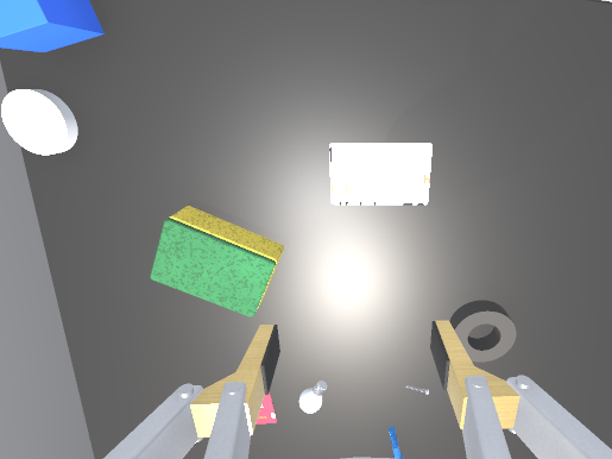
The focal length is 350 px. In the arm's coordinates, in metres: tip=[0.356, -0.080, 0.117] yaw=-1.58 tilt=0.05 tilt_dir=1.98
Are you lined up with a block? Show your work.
Block: pixel (33, 4)
Spot straight below the gripper: (361, 208)
Gap right in the image: about -0.198 m
Gap up in the image: about 0.147 m
Image right, in the arm's axes = (cos(yaw), sin(yaw)) = (cos(-1.58), sin(-1.58)) = (-0.009, -1.000)
Image up, in the arm's axes = (-sin(yaw), cos(yaw)) = (1.000, -0.009)
Move = gap right * image right + gap up * image up = -0.198 * (-0.009, -1.000) + 0.147 * (1.000, -0.009) = (0.149, 0.197) m
Goal = tip + move = (0.356, -0.080) + (0.149, 0.197) = (0.505, 0.117) m
Length of the move = sqrt(0.149^2 + 0.197^2) = 0.247 m
Lined up (within 0.02 m)? 0.247 >= 0.02, so no
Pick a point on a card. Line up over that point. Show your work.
Card: pixel (380, 173)
Spot straight below the gripper: (361, 208)
Gap right in the image: about 0.017 m
Gap up in the image: about 0.032 m
Image right, in the arm's axes = (cos(yaw), sin(yaw)) = (cos(-1.58), sin(-1.58)) = (-0.009, -1.000)
Image up, in the arm's axes = (-sin(yaw), cos(yaw)) = (1.000, -0.009)
Move = gap right * image right + gap up * image up = 0.017 * (-0.009, -1.000) + 0.032 * (1.000, -0.009) = (0.032, -0.017) m
Goal = tip + move = (0.356, -0.080) + (0.032, -0.017) = (0.388, -0.097) m
Length of the move = sqrt(0.032^2 + (-0.017)^2) = 0.036 m
Lined up before the move (within 0.02 m)? 0.036 >= 0.02, so no
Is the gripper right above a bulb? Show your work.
Bulb: pixel (313, 397)
Spot straight below the gripper: (361, 208)
Gap right in the image: about -0.053 m
Gap up in the image: about -0.206 m
Image right, in the arm's axes = (cos(yaw), sin(yaw)) = (cos(-1.58), sin(-1.58)) = (-0.009, -1.000)
Image up, in the arm's axes = (-sin(yaw), cos(yaw)) = (1.000, -0.009)
Move = gap right * image right + gap up * image up = -0.053 * (-0.009, -1.000) + (-0.206) * (1.000, -0.009) = (-0.206, 0.055) m
Goal = tip + move = (0.356, -0.080) + (-0.206, 0.055) = (0.150, -0.025) m
Length of the move = sqrt((-0.206)^2 + 0.055^2) = 0.213 m
Lined up (within 0.02 m)? 0.213 >= 0.02, so no
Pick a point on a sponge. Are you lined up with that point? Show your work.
Sponge: pixel (215, 261)
Spot straight below the gripper: (361, 208)
Gap right in the image: about -0.122 m
Gap up in the image: about -0.033 m
Image right, in the arm's axes = (cos(yaw), sin(yaw)) = (cos(-1.58), sin(-1.58)) = (-0.009, -1.000)
Image up, in the arm's axes = (-sin(yaw), cos(yaw)) = (1.000, -0.009)
Move = gap right * image right + gap up * image up = -0.122 * (-0.009, -1.000) + (-0.033) * (1.000, -0.009) = (-0.032, 0.122) m
Goal = tip + move = (0.356, -0.080) + (-0.032, 0.122) = (0.324, 0.042) m
Length of the move = sqrt((-0.032)^2 + 0.122^2) = 0.126 m
Lined up (within 0.02 m)? 0.126 >= 0.02, so no
